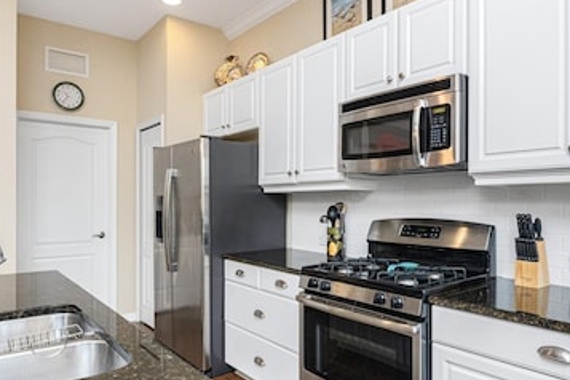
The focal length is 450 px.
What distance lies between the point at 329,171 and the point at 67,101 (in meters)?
2.93

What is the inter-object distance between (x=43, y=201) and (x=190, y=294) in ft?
6.41

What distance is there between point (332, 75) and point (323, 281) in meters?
1.27

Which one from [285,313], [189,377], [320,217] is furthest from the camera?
[320,217]

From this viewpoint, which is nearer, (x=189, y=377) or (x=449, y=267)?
(x=189, y=377)

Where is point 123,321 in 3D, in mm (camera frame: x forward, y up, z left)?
(1324, -399, 487)

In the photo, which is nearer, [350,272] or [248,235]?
[350,272]

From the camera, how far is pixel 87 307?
4.76 ft

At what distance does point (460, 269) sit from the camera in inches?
86.2

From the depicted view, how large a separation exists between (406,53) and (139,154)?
3198mm

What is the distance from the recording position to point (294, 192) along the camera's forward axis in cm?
337

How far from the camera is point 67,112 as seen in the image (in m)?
4.32

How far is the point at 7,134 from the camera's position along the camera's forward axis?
3.44 metres

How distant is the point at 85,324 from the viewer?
1371 millimetres

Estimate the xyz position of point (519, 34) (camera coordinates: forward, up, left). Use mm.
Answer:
(1872, 636, -963)

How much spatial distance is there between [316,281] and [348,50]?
135 centimetres

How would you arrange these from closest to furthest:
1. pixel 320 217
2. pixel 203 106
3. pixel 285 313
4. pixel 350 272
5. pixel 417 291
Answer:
pixel 417 291 < pixel 350 272 < pixel 285 313 < pixel 320 217 < pixel 203 106

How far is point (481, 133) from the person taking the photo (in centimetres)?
200

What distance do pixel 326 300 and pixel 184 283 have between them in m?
1.56

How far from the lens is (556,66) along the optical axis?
5.76 ft

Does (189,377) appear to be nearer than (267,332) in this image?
Yes

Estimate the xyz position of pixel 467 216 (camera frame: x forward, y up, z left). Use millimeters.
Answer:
(2365, -144, -959)

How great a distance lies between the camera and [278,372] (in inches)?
107
